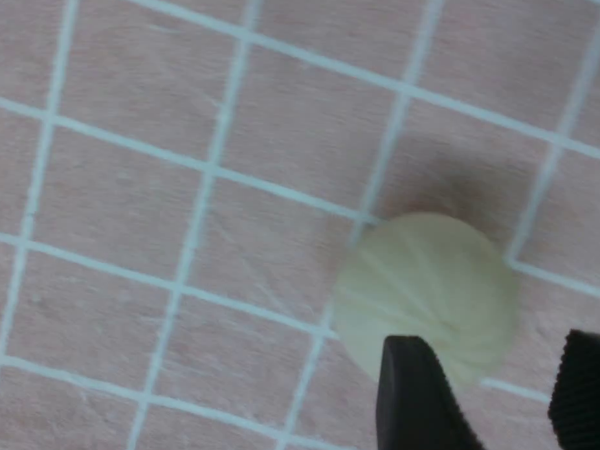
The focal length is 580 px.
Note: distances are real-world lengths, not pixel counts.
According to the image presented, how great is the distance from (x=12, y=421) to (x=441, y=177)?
0.163 meters

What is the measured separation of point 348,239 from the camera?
18.6 cm

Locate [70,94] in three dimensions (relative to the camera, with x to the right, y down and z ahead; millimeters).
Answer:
(-68, -39, 171)

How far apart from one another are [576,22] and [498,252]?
0.070 meters

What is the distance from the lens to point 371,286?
0.187 m

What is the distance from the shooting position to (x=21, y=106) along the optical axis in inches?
6.71

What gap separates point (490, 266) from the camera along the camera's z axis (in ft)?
0.604

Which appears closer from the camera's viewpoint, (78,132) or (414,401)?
(414,401)

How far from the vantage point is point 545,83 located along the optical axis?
17.8cm

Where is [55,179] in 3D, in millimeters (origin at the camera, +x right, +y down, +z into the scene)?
(-75, -14, 176)

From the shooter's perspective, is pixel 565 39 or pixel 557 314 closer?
pixel 565 39

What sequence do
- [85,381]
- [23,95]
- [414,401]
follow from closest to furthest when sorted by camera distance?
[414,401] < [23,95] < [85,381]

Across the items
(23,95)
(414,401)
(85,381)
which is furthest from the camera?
(85,381)

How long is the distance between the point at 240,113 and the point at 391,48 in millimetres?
48

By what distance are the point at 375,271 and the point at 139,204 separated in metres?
0.077

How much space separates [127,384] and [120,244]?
0.161 feet

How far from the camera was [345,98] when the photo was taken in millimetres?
176

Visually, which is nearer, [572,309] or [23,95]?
[23,95]

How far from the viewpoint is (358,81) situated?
175mm

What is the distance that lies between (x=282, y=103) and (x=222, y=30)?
0.027m

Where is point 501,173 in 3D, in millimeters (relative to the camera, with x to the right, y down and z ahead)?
(61, -16, 184)

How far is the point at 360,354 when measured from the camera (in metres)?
0.188

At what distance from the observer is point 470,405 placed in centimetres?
20.2
